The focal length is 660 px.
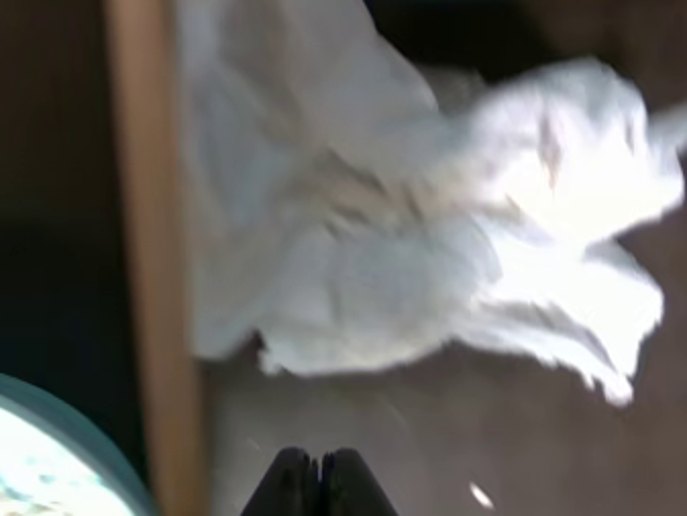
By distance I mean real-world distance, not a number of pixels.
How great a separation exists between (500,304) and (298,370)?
0.154ft

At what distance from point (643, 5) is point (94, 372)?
6.23 inches

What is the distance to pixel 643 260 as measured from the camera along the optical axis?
16.8 cm

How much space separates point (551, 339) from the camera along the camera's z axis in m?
0.15

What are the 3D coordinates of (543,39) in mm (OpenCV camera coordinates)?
(48, -53, 162)

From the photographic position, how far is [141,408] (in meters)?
0.15

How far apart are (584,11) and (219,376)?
0.407 ft

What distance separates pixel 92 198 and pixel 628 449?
0.14 metres

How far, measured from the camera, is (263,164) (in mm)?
114

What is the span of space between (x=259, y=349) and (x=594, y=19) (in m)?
0.11

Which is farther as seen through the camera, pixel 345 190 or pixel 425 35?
pixel 425 35

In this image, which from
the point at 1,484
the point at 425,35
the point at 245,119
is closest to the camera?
the point at 245,119

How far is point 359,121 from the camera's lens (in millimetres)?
118

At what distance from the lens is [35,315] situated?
0.468 feet

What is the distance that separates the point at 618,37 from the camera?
0.542 feet

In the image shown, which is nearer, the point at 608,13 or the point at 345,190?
the point at 345,190

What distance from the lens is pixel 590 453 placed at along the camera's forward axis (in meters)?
0.17

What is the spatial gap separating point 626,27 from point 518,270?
7.1 centimetres

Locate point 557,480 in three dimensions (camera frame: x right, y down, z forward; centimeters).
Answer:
(5.3, 5.5, 16.6)

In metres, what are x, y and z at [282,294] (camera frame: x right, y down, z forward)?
(-0.012, 0.007, 0.131)

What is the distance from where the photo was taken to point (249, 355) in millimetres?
151

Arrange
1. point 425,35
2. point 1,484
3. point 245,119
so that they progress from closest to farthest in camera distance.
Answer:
point 245,119 → point 1,484 → point 425,35

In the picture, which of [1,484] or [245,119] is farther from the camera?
[1,484]
